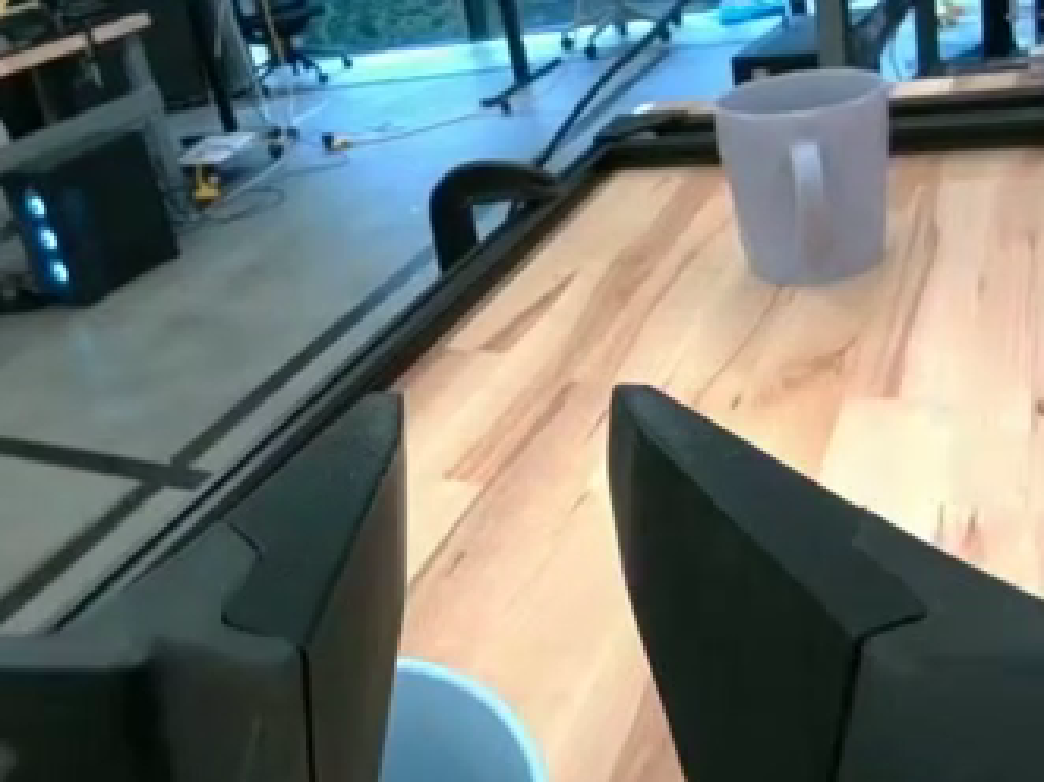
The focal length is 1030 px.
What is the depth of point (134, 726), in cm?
3.6
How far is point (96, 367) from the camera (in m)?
2.972
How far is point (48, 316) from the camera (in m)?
3.513
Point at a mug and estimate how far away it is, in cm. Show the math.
Position in the image: (799, 124)
Endpoints: (730, 178), (887, 178)
Apparent span = 887 - 730 = 157 px
Real span ~ 8.2 cm
Depth = focal length * real span / apparent span = 1030 * 8.2 / 157 = 53.8 cm
